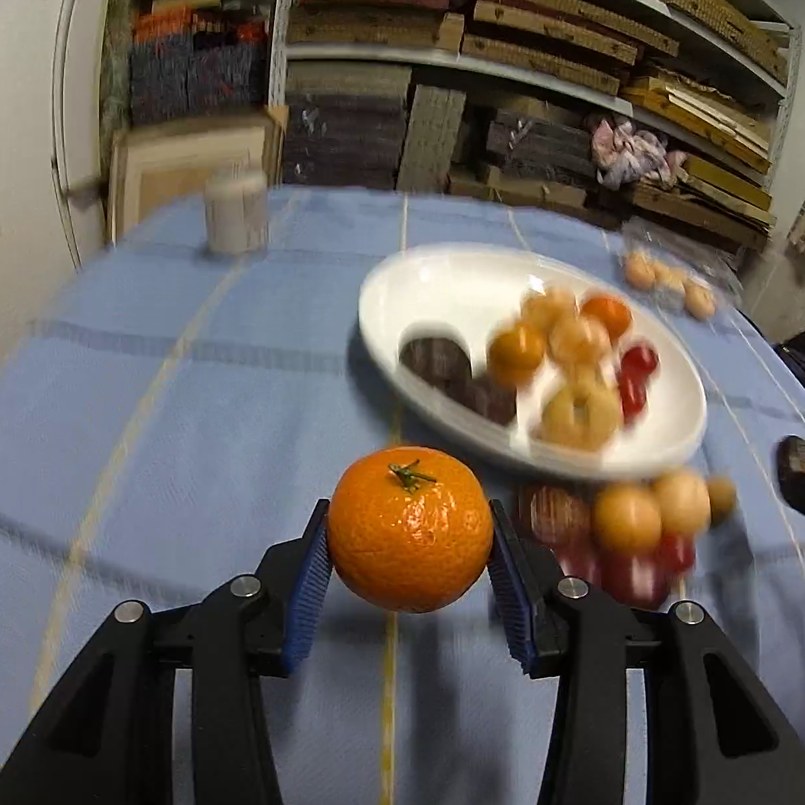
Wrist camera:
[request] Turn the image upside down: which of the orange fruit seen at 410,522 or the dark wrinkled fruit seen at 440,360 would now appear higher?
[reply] the orange fruit
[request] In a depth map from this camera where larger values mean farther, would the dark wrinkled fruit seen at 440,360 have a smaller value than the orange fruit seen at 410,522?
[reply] no
